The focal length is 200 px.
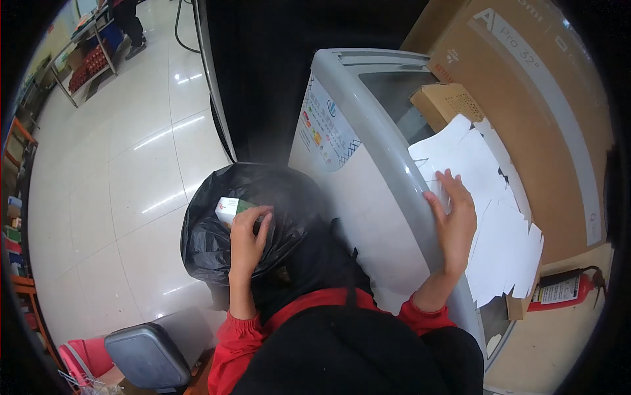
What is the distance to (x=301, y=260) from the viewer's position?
19.24 inches

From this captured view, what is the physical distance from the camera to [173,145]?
1018 millimetres

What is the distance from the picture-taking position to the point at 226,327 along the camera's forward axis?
0.976ft

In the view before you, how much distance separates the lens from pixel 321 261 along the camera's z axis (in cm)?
47.3

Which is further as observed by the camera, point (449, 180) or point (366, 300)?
point (366, 300)

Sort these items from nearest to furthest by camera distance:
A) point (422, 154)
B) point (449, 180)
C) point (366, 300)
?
point (449, 180)
point (422, 154)
point (366, 300)

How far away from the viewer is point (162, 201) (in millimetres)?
958

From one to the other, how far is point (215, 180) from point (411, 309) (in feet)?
1.96

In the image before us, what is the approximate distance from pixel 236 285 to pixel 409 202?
13.13 inches

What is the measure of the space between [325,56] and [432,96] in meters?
0.24

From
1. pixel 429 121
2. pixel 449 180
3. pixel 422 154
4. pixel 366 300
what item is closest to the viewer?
pixel 449 180

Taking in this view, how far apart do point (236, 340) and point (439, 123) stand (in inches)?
22.88

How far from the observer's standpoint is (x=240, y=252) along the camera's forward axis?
1.059 feet

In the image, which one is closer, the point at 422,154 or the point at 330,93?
the point at 422,154

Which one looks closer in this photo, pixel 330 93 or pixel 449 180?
pixel 449 180

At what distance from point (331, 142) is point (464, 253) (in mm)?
366

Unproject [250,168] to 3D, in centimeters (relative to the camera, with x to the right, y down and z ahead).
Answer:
(-18.0, -8.3, 58.7)

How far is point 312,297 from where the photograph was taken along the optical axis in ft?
1.38

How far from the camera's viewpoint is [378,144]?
33.1cm

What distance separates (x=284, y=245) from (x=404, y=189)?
278 millimetres

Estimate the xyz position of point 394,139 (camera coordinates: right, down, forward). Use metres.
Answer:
(0.140, -0.096, 0.314)

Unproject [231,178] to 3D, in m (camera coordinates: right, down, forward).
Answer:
(-0.244, -0.055, 0.593)

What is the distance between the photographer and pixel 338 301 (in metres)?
0.38
